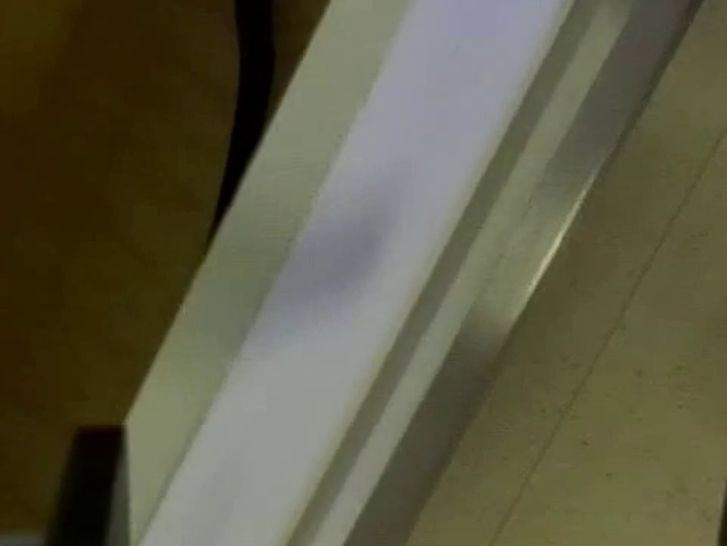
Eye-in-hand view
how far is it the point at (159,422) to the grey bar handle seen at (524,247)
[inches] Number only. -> 4.4
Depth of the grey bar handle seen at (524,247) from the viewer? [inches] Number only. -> 12.1
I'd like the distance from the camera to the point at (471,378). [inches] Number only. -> 12.2
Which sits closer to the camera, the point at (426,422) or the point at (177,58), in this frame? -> point at (426,422)
